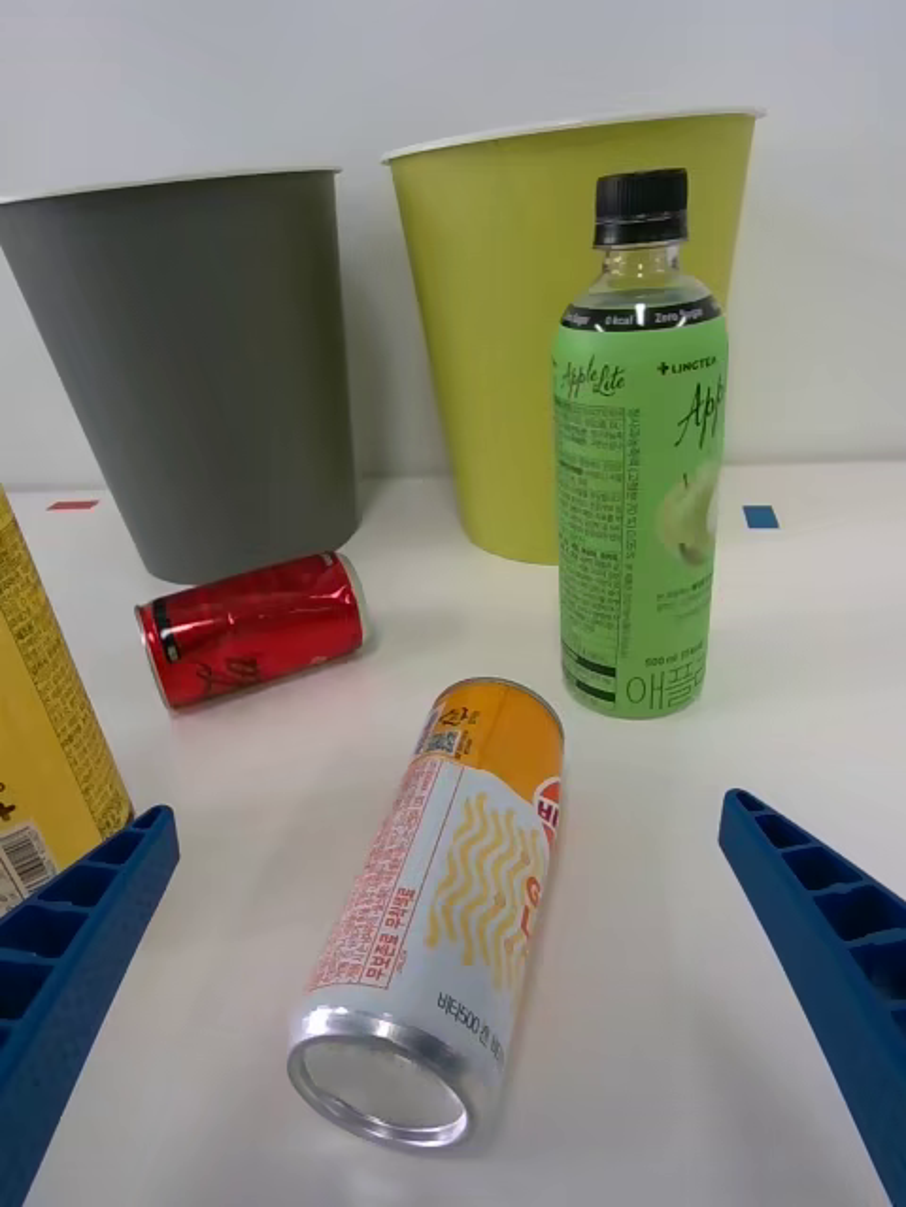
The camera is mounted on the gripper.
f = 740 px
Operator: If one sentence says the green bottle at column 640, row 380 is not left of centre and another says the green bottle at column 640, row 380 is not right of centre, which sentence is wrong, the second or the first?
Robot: The second
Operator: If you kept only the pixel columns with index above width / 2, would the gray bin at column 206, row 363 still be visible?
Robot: No
